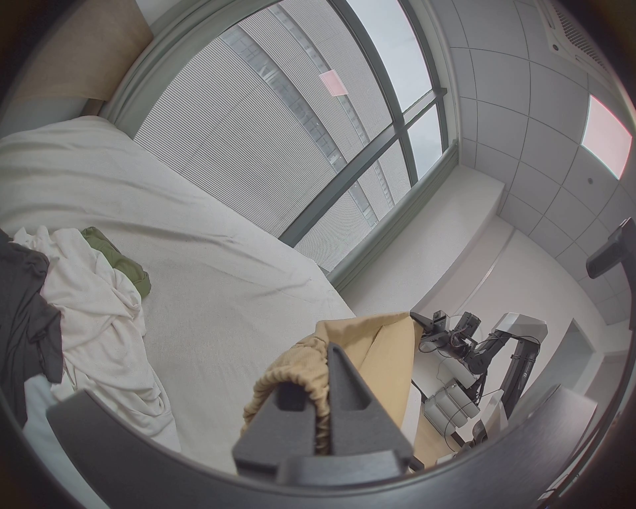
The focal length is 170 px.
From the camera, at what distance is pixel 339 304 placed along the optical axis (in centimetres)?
115.8

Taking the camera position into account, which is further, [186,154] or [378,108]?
[378,108]

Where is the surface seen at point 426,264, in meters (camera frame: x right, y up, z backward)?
(1.284, -0.106, -1.800)

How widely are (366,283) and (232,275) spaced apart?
1839 millimetres

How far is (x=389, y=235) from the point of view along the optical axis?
1.992 metres

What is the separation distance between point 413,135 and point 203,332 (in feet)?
7.456

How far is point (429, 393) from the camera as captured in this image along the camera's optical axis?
166.8cm

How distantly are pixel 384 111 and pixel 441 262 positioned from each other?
67.04 inches

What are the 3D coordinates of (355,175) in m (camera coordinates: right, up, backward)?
(0.326, 0.682, -1.362)

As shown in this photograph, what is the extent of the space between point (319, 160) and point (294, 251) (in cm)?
76.7

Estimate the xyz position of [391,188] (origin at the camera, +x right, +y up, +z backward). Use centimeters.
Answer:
(82.5, 74.8, -174.5)

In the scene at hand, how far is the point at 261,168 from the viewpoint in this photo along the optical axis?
42.50 inches

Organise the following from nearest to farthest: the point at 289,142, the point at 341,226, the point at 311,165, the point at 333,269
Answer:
the point at 289,142 → the point at 311,165 → the point at 341,226 → the point at 333,269

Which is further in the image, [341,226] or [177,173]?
[341,226]

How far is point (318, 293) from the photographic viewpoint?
1012mm

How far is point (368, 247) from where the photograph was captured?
191.3 cm

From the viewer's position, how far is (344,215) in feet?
5.350

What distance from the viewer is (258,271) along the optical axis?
2.121 feet

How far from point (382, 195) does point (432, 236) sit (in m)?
0.826

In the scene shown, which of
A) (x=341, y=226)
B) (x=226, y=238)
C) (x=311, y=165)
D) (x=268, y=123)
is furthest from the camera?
(x=341, y=226)

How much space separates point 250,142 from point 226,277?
3.070ft

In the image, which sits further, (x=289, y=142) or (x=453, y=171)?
(x=453, y=171)

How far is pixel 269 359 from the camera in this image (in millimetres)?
347
